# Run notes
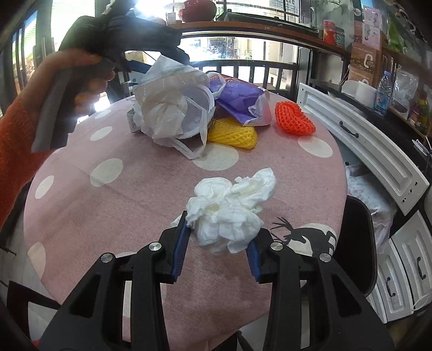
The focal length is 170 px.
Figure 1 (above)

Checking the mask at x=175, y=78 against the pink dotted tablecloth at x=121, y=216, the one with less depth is the pink dotted tablecloth.
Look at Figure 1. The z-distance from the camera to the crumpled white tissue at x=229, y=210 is 97 mm.
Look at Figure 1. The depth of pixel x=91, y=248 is 137 mm.
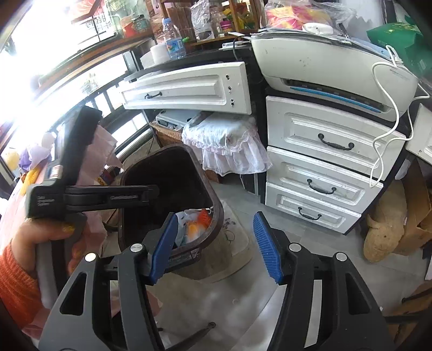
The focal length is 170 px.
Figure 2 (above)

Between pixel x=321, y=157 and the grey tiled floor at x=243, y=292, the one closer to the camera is pixel x=321, y=157.
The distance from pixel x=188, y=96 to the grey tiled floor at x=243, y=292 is 792 mm.
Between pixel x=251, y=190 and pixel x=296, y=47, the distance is 750 mm.
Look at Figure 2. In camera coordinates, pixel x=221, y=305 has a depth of 553 mm.
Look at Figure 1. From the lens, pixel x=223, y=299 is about 109 mm away.
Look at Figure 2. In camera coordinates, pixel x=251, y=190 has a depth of 901 mm.
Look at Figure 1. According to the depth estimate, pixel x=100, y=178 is 222 mm from the camera.
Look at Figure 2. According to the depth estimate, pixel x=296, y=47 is 235 mm from the camera.
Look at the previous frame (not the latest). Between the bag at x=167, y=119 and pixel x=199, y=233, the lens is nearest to pixel x=199, y=233.
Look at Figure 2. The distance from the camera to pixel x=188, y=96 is 496 mm.
